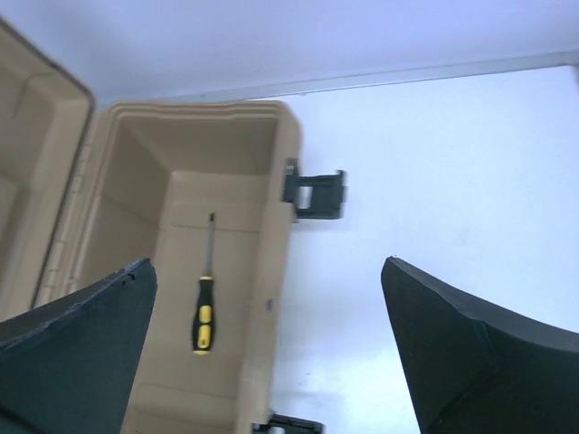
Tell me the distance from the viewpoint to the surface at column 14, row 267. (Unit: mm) approximately 380 mm
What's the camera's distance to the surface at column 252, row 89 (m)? approximately 0.662 m
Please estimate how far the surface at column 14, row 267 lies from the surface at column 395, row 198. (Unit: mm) approximately 475 mm
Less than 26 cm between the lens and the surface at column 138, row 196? no
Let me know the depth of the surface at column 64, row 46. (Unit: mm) approximately 559 mm
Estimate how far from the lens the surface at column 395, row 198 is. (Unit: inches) approximately 22.1 in
